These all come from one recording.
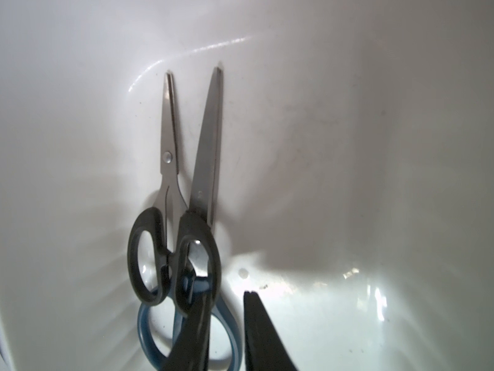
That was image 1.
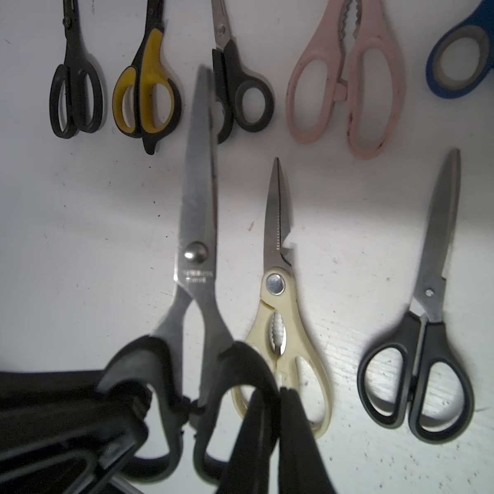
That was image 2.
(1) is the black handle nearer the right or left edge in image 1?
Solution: left
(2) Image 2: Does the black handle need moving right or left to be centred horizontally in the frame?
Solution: left
